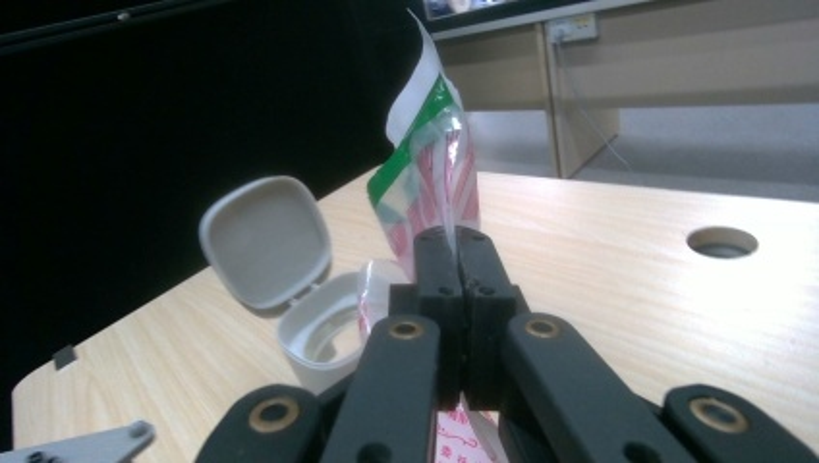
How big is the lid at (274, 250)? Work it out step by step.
True size ≈ 7.9 cm
Edge pixels: (235, 191), (302, 291)
Size in the image = √((302 − 235)² + (291 − 191)²) = 120 px
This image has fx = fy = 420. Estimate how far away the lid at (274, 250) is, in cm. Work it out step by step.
Distance = focal length × true size ÷ size in the image = 420 × 7.9 ÷ 120 = 27.6 cm
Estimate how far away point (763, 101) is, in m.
1.32
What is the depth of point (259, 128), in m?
1.20
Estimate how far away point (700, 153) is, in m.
1.81
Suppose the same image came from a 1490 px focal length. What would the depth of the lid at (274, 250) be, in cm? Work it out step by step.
Distance = focal length × true size ÷ size in the image = 1490 × 7.9 ÷ 120 = 98.1 cm
